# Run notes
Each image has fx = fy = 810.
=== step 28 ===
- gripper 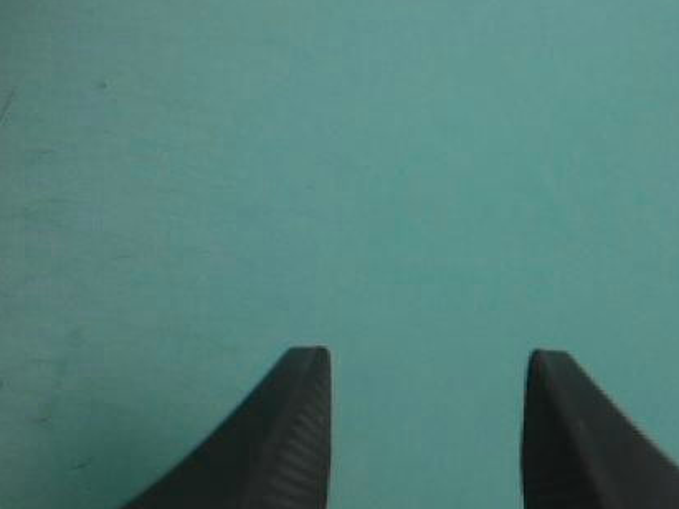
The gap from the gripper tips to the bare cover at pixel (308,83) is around 290 millimeters.
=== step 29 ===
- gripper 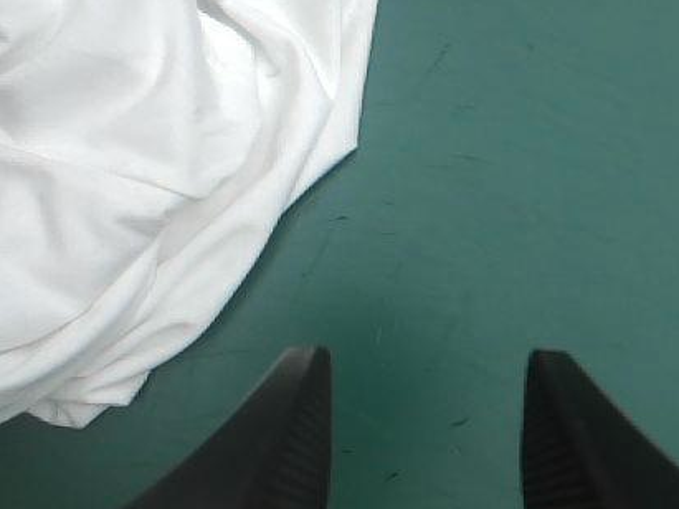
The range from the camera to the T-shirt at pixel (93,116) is 281 millimeters.
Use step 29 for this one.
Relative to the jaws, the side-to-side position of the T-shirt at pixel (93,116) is 113 millimeters to the left.
